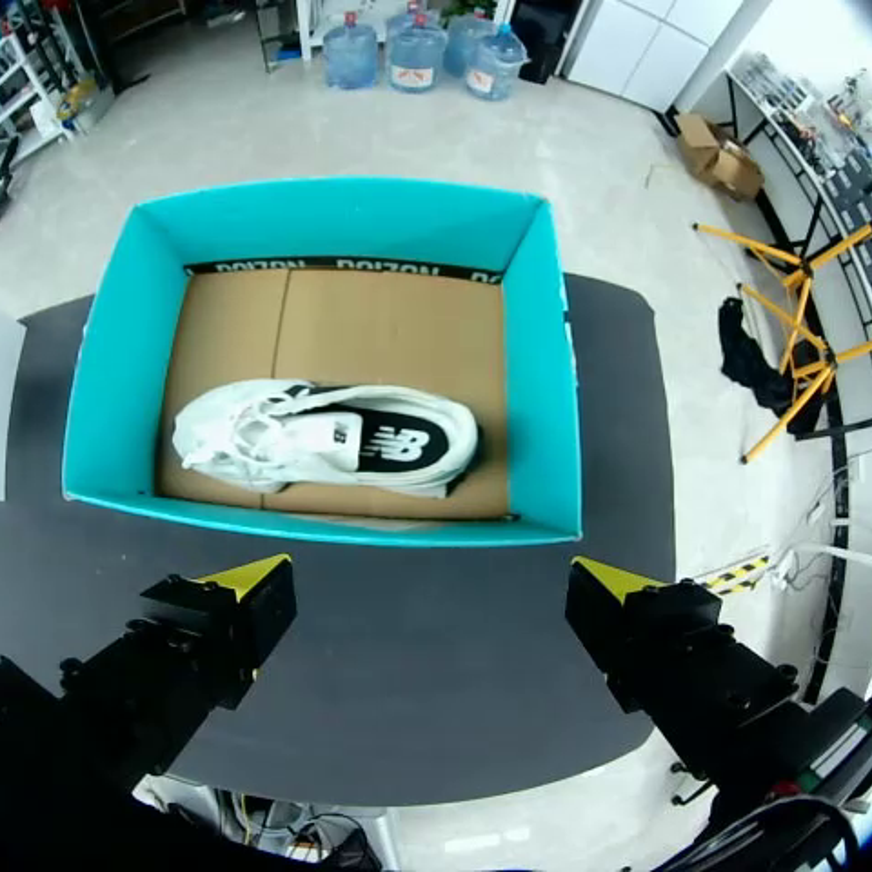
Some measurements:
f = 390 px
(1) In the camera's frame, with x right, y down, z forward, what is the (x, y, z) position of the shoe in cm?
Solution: (-14.2, 0.5, 29.7)
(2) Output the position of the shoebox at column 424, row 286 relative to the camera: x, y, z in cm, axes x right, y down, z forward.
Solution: (-1.2, -16.2, 41.8)
